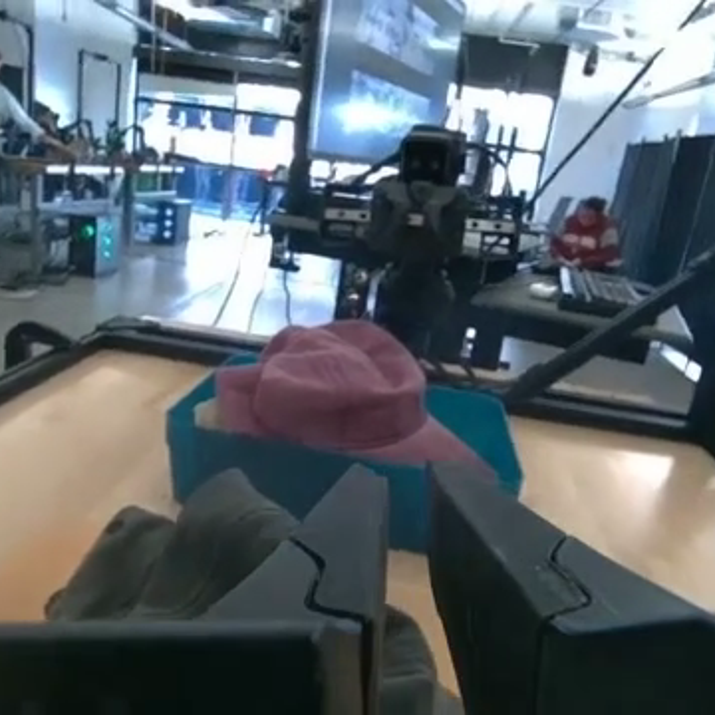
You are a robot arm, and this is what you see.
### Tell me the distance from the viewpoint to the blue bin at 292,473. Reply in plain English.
Its depth is about 43.8 centimetres.

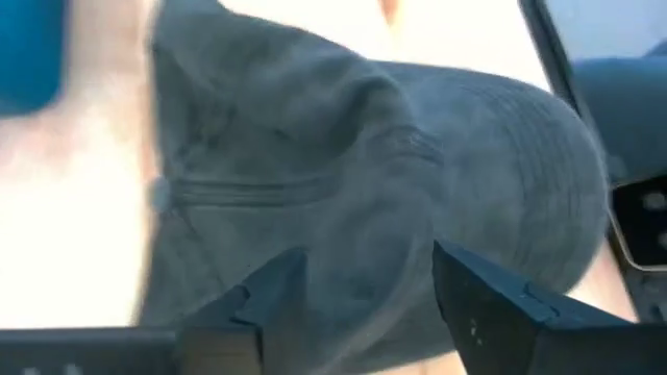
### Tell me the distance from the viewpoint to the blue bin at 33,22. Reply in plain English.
Its depth is about 15.7 centimetres.

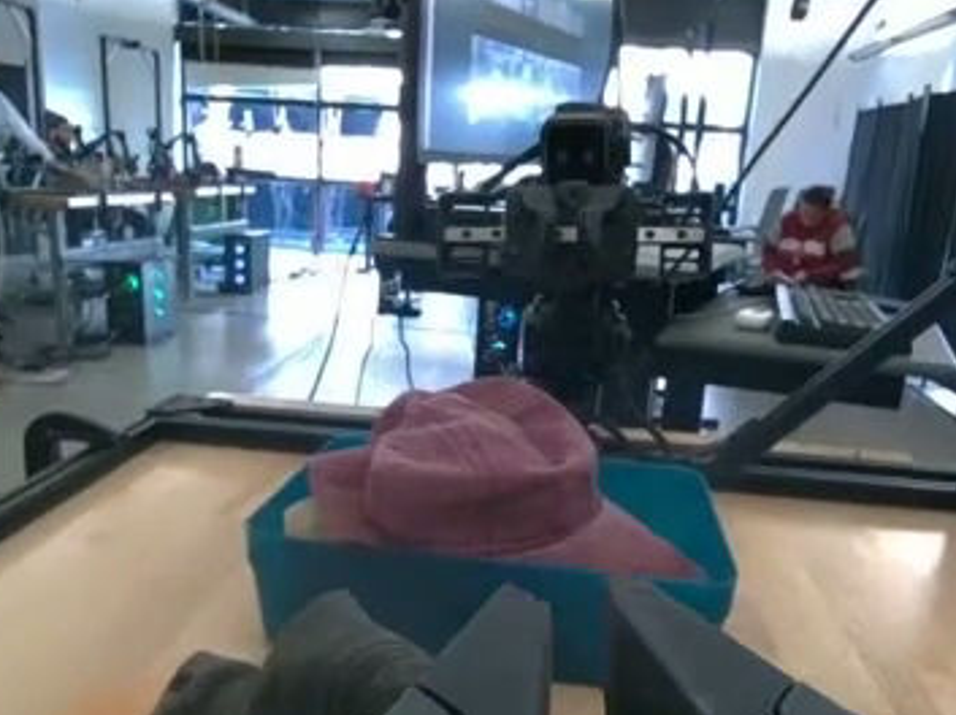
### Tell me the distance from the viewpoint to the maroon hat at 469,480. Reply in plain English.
Its depth is about 42.7 centimetres.

